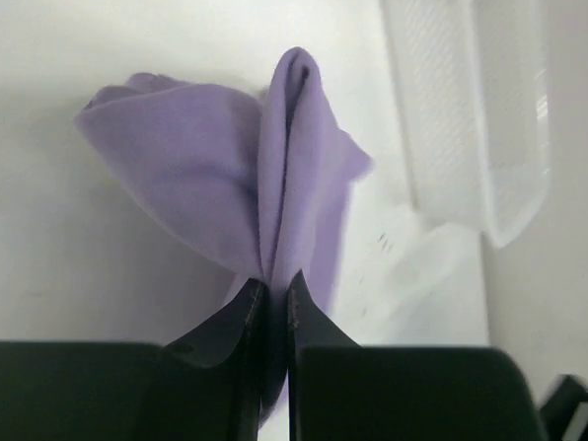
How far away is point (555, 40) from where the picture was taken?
0.539 meters

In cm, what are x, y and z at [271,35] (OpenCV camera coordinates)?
(-1.8, -15.4, 32.4)

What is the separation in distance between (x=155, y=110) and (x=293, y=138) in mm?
60

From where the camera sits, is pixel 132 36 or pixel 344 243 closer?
pixel 132 36

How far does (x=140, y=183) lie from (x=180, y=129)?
28 mm

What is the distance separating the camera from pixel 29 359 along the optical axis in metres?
0.033

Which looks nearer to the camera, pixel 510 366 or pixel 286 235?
pixel 510 366

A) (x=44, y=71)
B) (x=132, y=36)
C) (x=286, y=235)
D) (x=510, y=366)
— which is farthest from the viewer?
(x=132, y=36)

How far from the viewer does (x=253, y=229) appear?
15.4cm

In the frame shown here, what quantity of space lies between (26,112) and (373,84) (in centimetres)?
33.5

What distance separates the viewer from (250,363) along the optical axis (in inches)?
2.95

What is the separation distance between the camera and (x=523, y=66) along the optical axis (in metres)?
0.551

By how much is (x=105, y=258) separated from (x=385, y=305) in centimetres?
31.7

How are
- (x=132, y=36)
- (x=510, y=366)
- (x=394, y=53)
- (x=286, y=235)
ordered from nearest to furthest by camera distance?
(x=510, y=366), (x=286, y=235), (x=132, y=36), (x=394, y=53)

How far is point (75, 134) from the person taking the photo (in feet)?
0.714

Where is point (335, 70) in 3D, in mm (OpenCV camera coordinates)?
(41, -147, 383)

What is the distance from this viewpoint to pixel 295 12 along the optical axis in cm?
34.4

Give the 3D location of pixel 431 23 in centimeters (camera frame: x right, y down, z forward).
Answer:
(13.8, -19.8, 39.1)

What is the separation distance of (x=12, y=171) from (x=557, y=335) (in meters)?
0.779

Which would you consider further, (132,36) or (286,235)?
(132,36)

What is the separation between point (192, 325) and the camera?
0.882 feet

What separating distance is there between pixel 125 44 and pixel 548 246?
656 millimetres

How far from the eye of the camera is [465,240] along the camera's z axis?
61.2 centimetres
